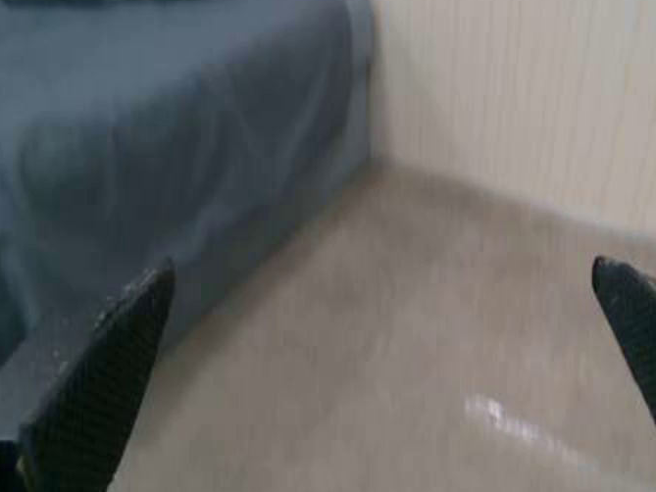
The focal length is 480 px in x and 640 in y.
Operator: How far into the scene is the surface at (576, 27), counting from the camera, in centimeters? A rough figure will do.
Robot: Estimated at 66 cm.
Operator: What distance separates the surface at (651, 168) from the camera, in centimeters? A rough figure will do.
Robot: Approximately 67 cm.
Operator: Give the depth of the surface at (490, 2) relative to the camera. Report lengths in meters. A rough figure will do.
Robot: The depth is 0.73 m.
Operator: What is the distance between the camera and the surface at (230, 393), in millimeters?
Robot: Roughly 557 mm.
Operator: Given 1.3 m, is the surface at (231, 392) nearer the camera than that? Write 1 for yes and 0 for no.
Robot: 1
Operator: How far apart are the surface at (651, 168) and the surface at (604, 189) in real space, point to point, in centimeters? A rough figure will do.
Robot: Roughly 7 cm.
